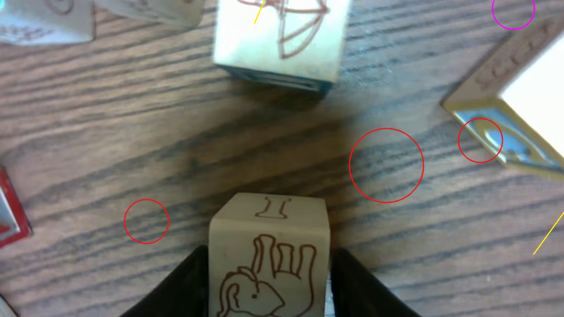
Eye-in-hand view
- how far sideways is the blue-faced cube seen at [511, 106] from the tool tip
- right: 2.0 inches
